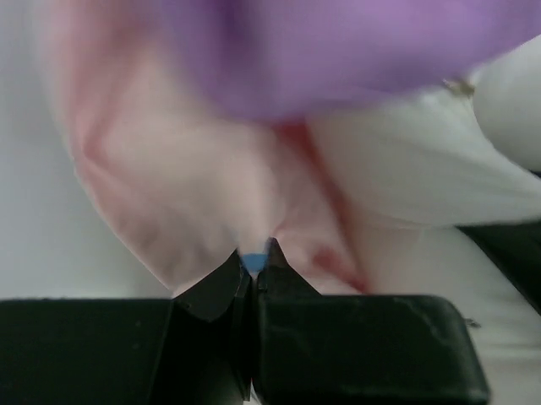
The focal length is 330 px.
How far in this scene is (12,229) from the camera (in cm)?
18.8

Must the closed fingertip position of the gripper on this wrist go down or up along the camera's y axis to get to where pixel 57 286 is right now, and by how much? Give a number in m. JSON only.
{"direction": "down", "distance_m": 0.034}

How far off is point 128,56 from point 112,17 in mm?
20

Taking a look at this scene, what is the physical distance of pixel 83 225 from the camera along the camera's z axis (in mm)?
206

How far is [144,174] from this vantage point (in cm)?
19.1

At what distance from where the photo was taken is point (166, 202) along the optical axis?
0.642ft

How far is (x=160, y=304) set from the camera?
34mm

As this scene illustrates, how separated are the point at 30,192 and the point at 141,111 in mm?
80

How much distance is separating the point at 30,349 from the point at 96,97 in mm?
185

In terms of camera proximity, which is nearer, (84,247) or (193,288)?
(193,288)

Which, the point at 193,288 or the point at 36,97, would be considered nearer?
the point at 193,288

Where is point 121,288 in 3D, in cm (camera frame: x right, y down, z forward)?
(-10.5, 5.6, 22.7)

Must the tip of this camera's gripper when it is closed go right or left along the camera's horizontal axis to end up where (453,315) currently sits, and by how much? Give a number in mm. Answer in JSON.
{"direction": "right", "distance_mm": 25}

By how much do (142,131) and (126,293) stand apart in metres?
0.116

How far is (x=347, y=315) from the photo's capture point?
0.110ft

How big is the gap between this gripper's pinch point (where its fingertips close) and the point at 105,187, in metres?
0.107

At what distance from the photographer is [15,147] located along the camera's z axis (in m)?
0.179

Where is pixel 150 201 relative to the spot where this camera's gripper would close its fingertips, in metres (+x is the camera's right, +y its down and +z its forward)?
(-0.067, -0.020, 0.047)

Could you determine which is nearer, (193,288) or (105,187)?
(193,288)

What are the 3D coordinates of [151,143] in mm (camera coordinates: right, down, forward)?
(-69, -36, 187)

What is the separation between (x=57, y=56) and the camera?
0.571ft

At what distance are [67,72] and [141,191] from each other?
75 millimetres

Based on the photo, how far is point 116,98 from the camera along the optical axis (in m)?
0.183

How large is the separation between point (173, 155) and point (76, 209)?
72 mm

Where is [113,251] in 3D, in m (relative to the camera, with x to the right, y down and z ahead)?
(-0.106, 0.030, 0.219)
